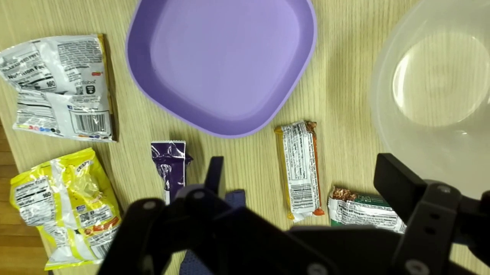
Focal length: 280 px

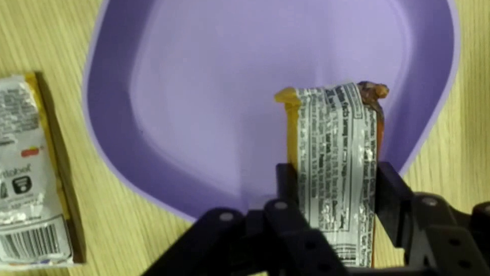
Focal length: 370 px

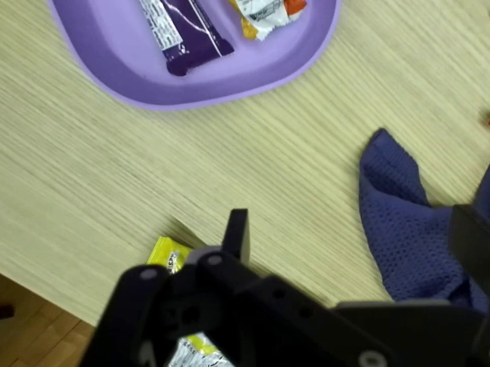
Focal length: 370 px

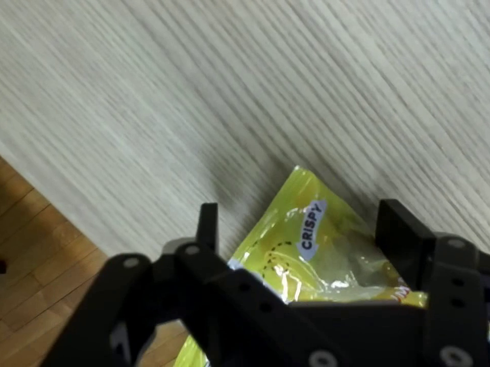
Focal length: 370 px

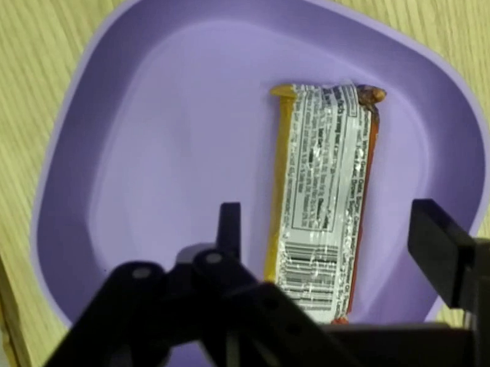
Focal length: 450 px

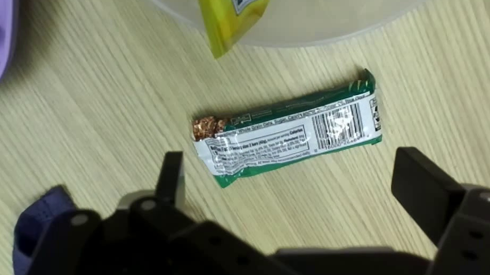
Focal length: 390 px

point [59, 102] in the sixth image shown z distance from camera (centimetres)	27
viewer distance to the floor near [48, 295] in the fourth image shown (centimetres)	108
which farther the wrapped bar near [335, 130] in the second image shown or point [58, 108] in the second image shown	point [58, 108] in the second image shown
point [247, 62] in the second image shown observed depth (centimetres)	22
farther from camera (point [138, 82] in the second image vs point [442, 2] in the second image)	point [138, 82] in the second image
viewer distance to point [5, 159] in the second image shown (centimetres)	22
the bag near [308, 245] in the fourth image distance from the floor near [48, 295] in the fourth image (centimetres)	113
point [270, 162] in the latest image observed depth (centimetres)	27
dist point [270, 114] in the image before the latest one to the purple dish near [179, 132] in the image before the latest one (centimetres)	5
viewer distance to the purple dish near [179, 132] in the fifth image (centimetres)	22
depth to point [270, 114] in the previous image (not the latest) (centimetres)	21
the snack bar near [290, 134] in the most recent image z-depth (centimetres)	26
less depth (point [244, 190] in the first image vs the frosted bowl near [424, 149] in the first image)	frosted bowl near [424, 149] in the first image
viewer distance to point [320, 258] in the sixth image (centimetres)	9
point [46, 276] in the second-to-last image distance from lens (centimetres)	20
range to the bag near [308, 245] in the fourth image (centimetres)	18
